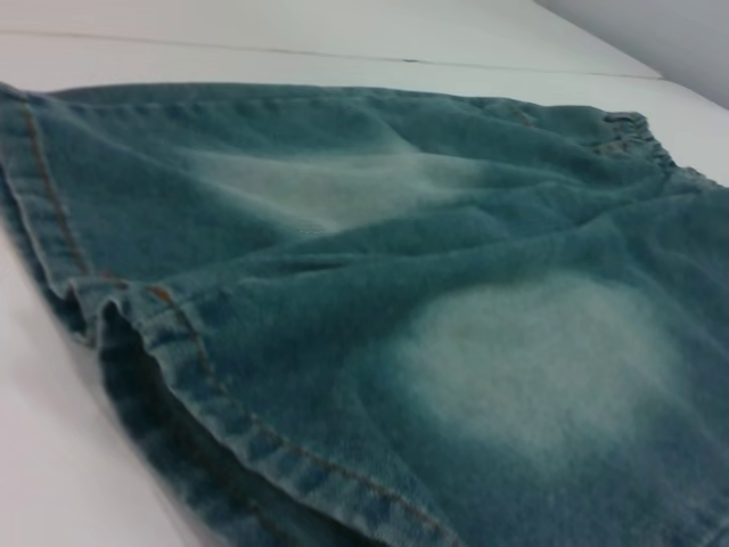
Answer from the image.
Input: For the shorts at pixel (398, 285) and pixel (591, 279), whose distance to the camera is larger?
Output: pixel (591, 279)
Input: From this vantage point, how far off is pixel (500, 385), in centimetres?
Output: around 27.0 centimetres
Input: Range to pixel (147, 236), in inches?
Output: around 11.2 inches
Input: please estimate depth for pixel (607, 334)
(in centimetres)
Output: around 32.4 centimetres
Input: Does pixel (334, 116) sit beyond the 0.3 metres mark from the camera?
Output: yep
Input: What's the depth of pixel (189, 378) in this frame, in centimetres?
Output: around 21.6 centimetres
